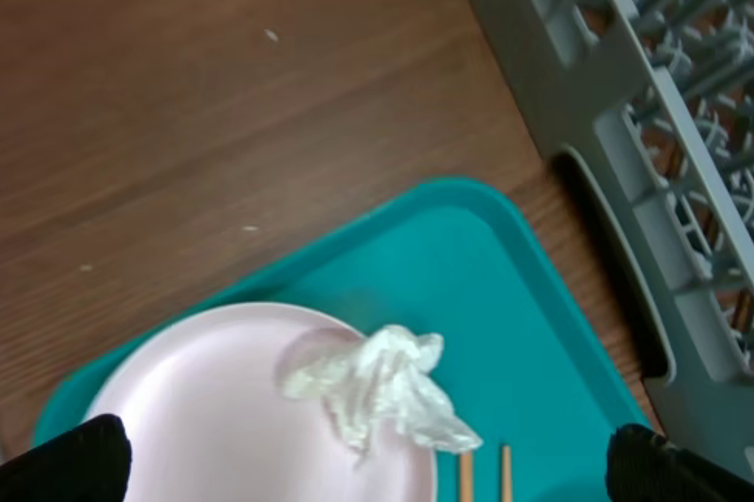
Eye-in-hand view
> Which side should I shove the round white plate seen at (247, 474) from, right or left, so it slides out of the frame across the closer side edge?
right
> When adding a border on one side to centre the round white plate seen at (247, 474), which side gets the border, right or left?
left
